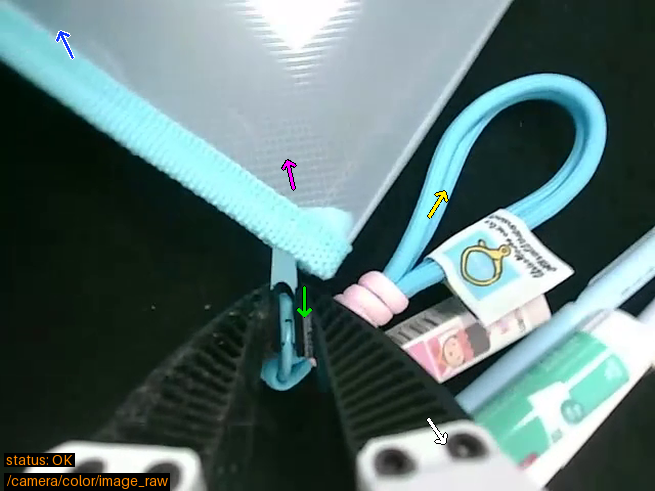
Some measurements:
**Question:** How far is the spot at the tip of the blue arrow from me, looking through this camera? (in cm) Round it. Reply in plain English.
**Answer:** Close to 12 centimeters.

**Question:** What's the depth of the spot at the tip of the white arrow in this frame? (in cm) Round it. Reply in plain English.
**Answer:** 8 centimeters.

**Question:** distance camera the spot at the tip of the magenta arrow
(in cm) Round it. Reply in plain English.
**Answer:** 14 centimeters.

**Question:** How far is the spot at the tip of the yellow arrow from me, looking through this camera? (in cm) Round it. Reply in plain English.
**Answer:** Estimated at 14 centimeters.

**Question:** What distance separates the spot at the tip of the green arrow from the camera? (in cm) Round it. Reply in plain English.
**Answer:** 12 centimeters, roughly.

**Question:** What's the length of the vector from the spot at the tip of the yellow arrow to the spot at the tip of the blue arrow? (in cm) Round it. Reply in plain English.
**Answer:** Estimated: 11 centimeters.

